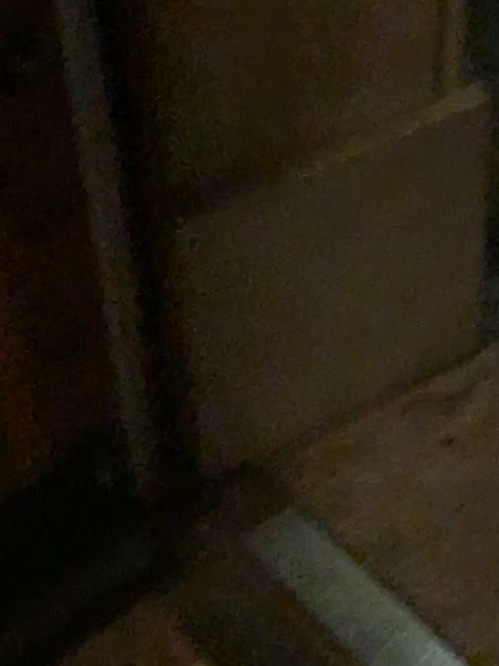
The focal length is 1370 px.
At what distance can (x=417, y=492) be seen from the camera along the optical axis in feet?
6.75

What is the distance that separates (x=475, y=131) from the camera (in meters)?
2.15

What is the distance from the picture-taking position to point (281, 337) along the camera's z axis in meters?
2.02

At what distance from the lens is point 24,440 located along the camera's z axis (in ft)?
5.49

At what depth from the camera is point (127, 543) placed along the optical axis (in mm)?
1941

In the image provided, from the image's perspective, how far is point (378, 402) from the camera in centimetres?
221

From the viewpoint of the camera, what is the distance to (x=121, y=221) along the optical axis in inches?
68.3

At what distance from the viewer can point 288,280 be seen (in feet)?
6.48
